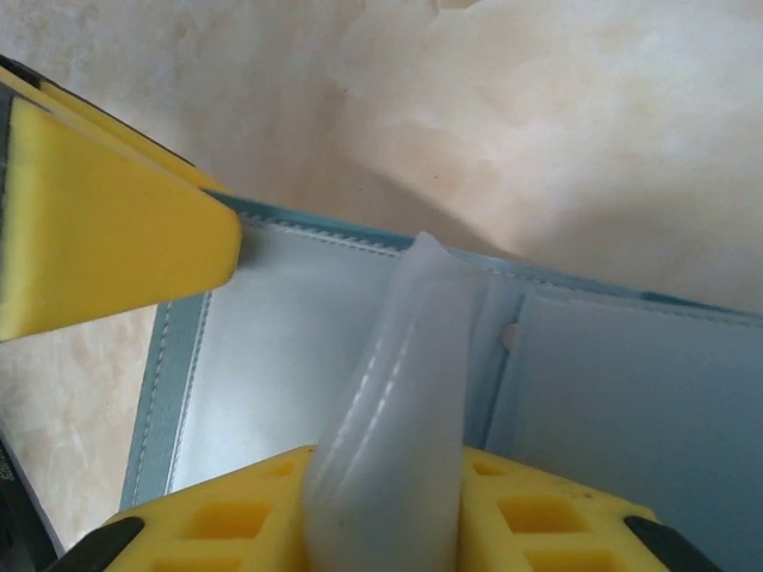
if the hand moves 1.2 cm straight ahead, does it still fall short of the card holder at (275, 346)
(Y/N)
Y

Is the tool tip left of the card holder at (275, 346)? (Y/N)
N

